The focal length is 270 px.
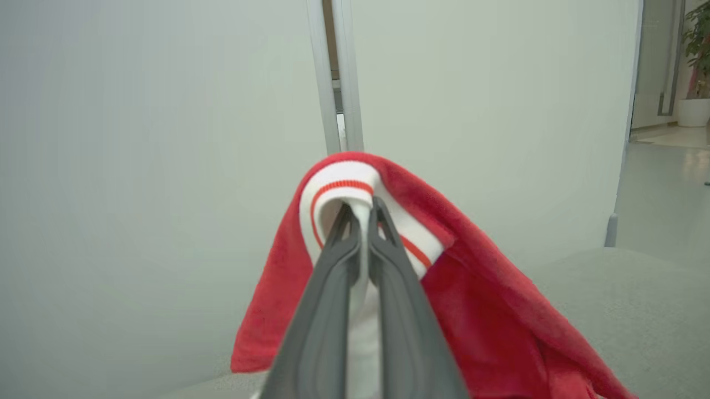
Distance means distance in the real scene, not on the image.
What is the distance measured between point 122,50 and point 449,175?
0.720 m

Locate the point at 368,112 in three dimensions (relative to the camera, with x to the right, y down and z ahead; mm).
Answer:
(30, -174, 600)

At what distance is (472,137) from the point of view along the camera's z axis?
0.681m

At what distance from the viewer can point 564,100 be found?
73.9cm

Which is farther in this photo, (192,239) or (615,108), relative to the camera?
(615,108)

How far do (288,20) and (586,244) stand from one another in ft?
3.622

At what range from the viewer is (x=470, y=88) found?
0.658 m

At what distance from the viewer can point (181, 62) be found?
19.41 inches

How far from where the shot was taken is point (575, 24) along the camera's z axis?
70.7 centimetres

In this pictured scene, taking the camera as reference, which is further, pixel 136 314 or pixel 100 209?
pixel 136 314

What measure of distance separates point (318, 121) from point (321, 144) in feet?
0.160

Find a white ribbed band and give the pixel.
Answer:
(338, 177)

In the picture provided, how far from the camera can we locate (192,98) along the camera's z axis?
0.507m

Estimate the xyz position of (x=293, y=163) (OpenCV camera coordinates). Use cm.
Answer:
(-13.2, -5.9, 58.3)

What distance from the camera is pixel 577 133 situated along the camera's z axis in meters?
0.775

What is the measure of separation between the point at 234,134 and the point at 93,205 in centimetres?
29.2

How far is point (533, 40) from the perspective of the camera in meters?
0.682

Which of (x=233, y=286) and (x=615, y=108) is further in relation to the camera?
(x=615, y=108)
